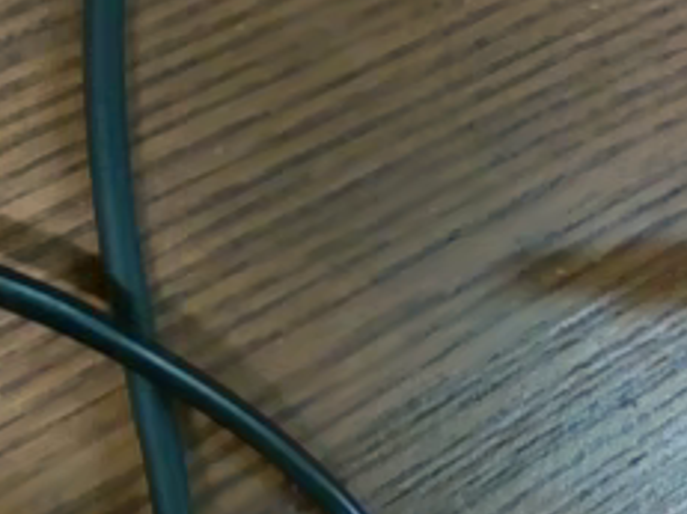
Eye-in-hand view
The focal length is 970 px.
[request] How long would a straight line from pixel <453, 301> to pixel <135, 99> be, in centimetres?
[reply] Just about 4.4 cm.
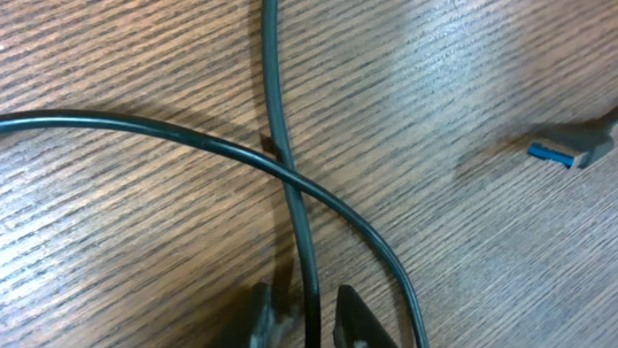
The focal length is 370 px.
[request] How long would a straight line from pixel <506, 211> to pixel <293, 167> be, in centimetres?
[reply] Just about 7.6 cm.
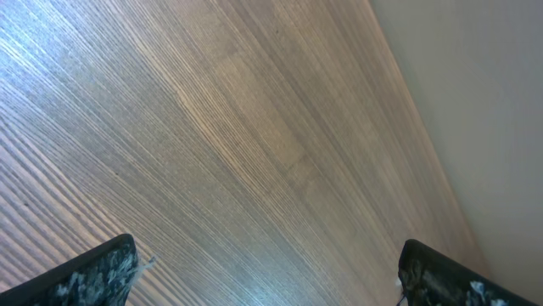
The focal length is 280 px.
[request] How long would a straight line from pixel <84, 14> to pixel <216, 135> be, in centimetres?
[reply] Just about 16.8 cm.
